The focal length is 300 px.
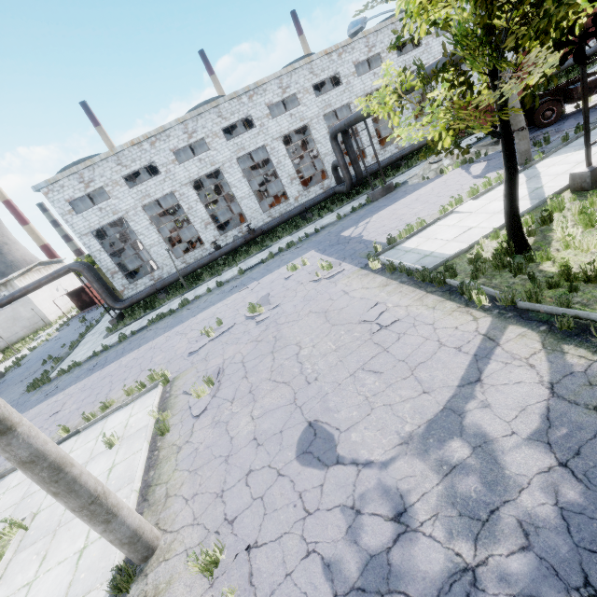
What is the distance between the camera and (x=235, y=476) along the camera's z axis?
570 centimetres

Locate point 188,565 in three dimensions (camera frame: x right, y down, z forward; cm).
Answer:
(-156, 382, 426)

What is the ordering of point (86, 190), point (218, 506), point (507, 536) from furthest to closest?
point (86, 190)
point (218, 506)
point (507, 536)

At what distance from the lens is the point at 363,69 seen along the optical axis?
41.8 m

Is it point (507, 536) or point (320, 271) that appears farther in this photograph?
point (320, 271)

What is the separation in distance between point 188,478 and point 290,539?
285cm

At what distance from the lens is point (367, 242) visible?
1370cm

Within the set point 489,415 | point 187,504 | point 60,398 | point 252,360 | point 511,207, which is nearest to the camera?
point 489,415

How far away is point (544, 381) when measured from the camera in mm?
4621

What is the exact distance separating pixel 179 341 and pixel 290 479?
9.95 metres

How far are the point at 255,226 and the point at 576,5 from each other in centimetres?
2539

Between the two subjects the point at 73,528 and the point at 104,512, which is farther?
the point at 73,528

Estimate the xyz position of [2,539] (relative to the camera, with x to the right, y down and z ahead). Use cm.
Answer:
(-709, 577, 715)

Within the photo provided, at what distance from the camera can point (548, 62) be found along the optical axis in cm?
439

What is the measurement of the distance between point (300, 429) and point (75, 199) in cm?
2705

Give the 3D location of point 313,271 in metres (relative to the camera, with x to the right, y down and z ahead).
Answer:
(0.69, -1.20, 13.43)

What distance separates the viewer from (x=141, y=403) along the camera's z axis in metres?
9.99

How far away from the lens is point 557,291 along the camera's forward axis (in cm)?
609

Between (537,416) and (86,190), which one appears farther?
(86,190)

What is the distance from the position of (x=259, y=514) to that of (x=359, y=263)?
9216 mm

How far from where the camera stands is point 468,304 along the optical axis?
6.95 m

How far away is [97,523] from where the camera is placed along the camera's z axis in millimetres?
4574

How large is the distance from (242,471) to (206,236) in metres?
24.3
